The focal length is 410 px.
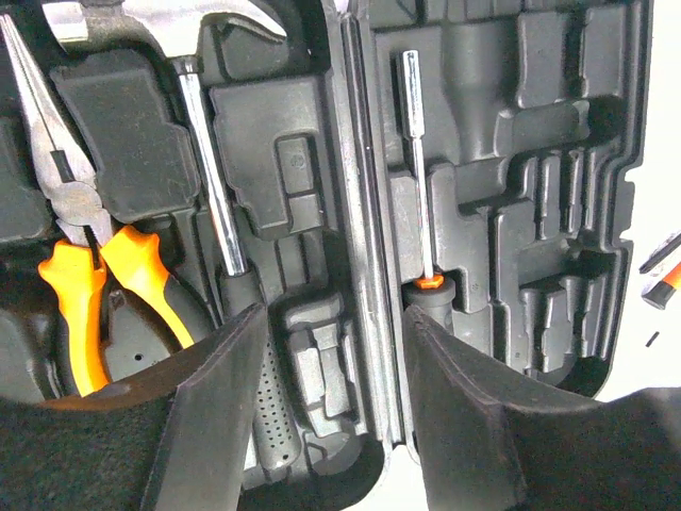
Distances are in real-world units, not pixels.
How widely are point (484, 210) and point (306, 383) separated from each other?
0.118 metres

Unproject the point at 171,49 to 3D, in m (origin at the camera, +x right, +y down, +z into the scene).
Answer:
(-0.057, -0.071, 0.137)

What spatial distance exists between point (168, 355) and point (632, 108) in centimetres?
24.5

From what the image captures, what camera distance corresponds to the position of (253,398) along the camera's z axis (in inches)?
5.12

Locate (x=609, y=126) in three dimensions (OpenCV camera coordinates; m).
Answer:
(0.137, -0.070, 0.211)

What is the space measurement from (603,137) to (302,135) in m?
0.162

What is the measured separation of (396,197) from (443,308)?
5.9 centimetres

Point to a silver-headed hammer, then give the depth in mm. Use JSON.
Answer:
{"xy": [214, 180], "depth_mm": 154}

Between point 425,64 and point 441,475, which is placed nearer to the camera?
point 441,475

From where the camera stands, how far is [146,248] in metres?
0.152

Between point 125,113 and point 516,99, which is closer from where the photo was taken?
point 125,113

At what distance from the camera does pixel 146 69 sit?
135 millimetres

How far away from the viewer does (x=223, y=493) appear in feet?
0.320

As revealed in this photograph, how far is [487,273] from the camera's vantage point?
20.9 cm

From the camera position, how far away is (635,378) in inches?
12.57

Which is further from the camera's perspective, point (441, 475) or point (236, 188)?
point (236, 188)

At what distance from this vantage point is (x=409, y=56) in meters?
0.166

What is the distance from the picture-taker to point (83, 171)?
5.53 inches
